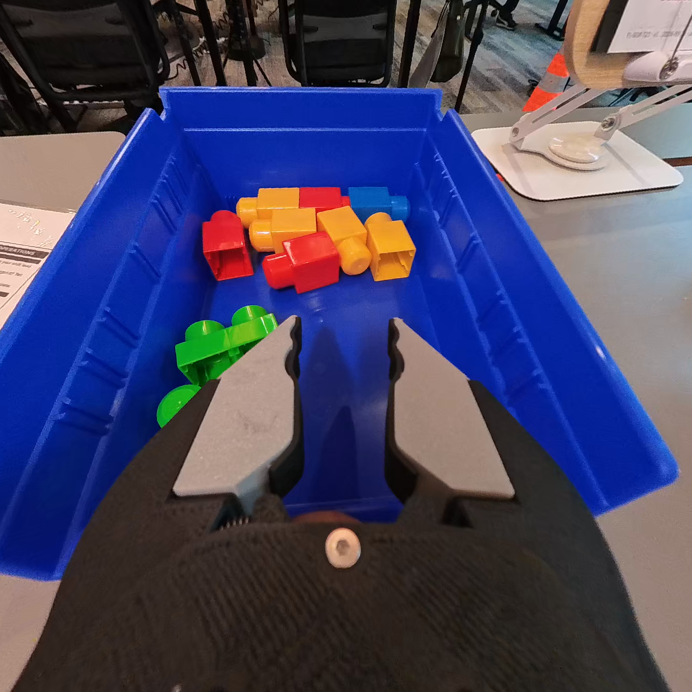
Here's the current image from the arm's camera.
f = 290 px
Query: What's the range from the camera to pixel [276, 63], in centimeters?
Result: approx. 255.0 cm
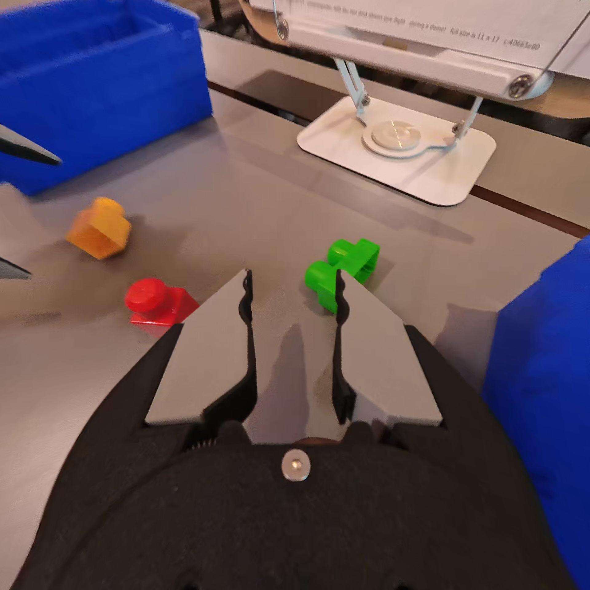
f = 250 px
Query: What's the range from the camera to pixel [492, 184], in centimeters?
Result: approx. 29.1 cm
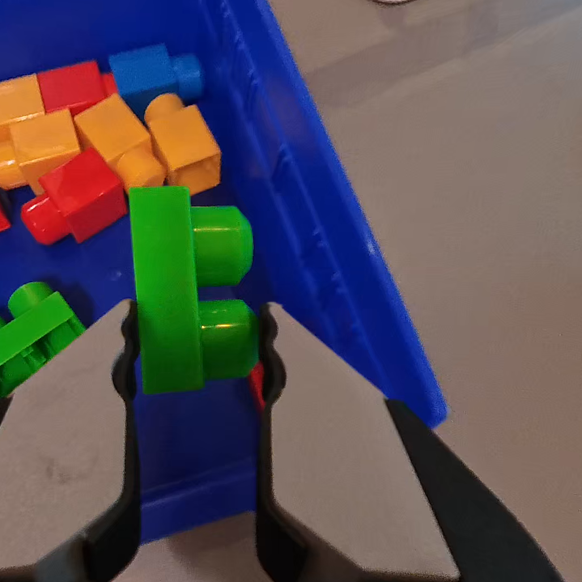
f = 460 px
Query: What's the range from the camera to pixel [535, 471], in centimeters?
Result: approx. 27.4 cm
